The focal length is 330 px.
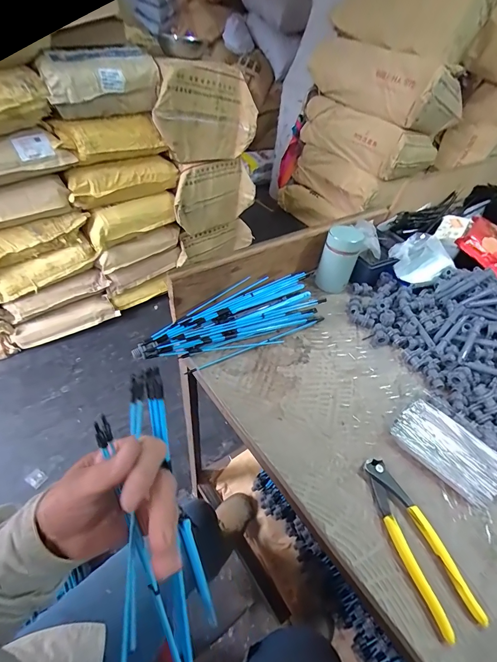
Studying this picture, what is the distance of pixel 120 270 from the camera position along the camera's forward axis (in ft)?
4.677

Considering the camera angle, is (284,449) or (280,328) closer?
(284,449)

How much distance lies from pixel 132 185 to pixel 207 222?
0.413 metres

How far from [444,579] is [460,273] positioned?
48.8 cm

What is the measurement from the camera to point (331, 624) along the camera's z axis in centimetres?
73.4

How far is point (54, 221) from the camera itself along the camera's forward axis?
46.61 inches

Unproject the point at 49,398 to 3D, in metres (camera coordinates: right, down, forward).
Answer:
(-0.744, 0.254, 1.240)

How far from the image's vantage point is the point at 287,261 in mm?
633

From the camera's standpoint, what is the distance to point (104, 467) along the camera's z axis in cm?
21.4

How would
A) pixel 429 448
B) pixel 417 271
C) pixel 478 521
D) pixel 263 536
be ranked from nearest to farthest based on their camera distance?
1. pixel 478 521
2. pixel 429 448
3. pixel 417 271
4. pixel 263 536

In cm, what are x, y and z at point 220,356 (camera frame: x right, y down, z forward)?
(-4.4, 3.9, 51.6)

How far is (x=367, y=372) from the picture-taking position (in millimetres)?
523

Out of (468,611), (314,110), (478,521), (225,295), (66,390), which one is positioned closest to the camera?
(468,611)

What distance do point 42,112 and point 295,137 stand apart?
5.185ft

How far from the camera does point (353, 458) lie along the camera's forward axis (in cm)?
42.1

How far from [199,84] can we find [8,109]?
2.007 ft

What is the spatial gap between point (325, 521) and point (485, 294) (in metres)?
0.454

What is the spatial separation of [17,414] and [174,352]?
3.338 feet

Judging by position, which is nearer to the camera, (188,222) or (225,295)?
(225,295)

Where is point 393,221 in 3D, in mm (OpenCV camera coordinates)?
(319, -241, 726)

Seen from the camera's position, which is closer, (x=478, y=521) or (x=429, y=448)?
(x=478, y=521)

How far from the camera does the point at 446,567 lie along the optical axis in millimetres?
340

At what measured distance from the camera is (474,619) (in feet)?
1.028
